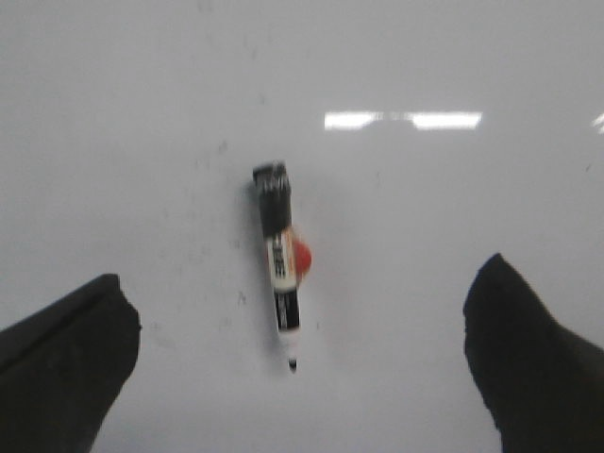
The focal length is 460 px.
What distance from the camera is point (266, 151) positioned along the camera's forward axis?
302 mm

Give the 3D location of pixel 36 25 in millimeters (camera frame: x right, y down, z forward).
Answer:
(-167, -113, 292)

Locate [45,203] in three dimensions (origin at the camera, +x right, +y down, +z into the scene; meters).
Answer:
(-0.167, -0.001, 0.303)

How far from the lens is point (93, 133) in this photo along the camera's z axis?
0.30m

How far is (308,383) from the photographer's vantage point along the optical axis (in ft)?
1.04

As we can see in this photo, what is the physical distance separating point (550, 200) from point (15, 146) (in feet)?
1.14

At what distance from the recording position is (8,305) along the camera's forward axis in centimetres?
31.0

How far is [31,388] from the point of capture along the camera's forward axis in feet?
0.23

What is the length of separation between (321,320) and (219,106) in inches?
6.19

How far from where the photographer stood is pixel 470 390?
0.32m

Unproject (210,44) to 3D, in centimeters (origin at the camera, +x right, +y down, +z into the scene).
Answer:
(-5.8, -10.2, 29.5)

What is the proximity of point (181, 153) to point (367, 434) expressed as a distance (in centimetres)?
22.9

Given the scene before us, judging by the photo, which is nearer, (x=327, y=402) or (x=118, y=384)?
(x=118, y=384)

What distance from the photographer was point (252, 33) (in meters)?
0.29

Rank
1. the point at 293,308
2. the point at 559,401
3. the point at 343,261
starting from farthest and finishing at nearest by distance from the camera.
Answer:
the point at 343,261, the point at 293,308, the point at 559,401

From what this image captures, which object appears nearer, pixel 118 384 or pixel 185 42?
pixel 118 384

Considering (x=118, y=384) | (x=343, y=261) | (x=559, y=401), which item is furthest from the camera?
(x=343, y=261)

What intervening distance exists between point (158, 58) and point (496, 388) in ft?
0.90

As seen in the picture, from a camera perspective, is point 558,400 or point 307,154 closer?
point 558,400

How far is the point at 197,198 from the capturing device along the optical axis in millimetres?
305

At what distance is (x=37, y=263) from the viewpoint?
30.8 cm

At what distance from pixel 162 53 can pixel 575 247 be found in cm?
29.6
